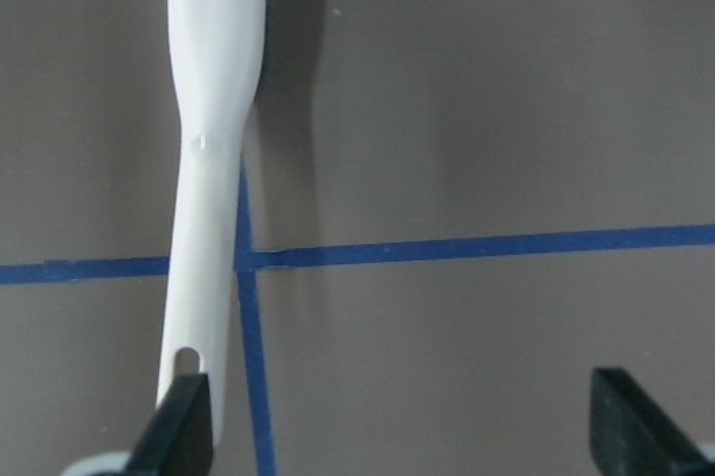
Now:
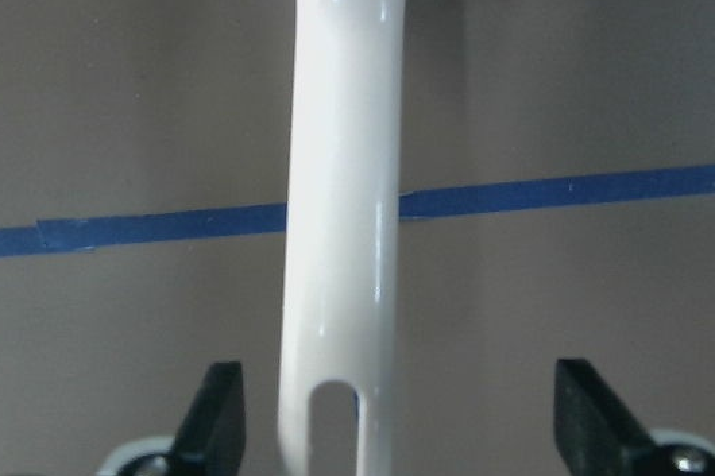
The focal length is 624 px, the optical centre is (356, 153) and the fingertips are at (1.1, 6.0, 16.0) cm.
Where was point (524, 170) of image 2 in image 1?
[354, 238]
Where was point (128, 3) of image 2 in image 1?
[106, 127]
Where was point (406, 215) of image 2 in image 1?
[279, 264]
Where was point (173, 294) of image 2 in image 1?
[128, 312]
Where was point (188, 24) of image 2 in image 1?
[142, 141]
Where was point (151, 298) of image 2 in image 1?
[114, 315]
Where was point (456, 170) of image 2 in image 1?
[310, 236]
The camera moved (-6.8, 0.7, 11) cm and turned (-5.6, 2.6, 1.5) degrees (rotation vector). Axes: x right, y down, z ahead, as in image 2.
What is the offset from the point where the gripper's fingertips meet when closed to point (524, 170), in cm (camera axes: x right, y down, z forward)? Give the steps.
In image 1: (354, 238)
Lens distortion: small
Corrected for the turn = (354, 238) rotated by (5.6, -2.6, -1.5) degrees = (327, 177)
Disparity in x = 327 − 524 = -197 px
Pixels from centre = 327 − 356 = -29 px
Depth = (focal length × move right − pixels from centre × move ahead) / disparity = (624 × (-6.8) − (-29) × 11) / (-197) = (-4243.2 − (-319)) / (-197) = -3924.2 / (-197) = 19.9 cm
Right of the camera = (x − centre x) × depth / focal length = (524 − 356) × 19.9 / 624 = 5.4 cm
Down from the camera = (y − centre y) × depth / focal length = (170 − 153) × 19.9 / 624 = 0.5 cm
Offset = (right, down, depth) − fingertips = (5.4, 0.5, 19.9) − (1.1, 6.0, 16.0) = (4.3, -5.5, 3.9) cm
Would closing now pinch that exact spot? no
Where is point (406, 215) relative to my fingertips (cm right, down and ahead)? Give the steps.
In image 1: (279, 264)
Lens distortion: small
Corrected for the turn = (279, 264) rotated by (5.6, -2.6, -1.5) degrees = (253, 205)
Disparity in x = 253 − 406 = -153 px
Pixels from centre = 253 − 356 = -103 px
Depth = (focal length × move right − pixels from centre × move ahead) / disparity = (624 × (-6.8) − (-103) × 11) / (-153) = (-4243.2 − (-1133)) / (-153) = -3110.2 / (-153) = 20.3 cm
Right of the camera = (x − centre x) × depth / focal length = (406 − 356) × 20.3 / 624 = 1.6 cm
Down from the camera = (y − centre y) × depth / focal length = (215 − 153) × 20.3 / 624 = 2.0 cm
Offset = (right, down, depth) − fingertips = (1.6, 2.0, 20.3) − (1.1, 6.0, 16.0) = (0.5, -4.0, 4.3) cm
Would closing now pinch that exact spot? no
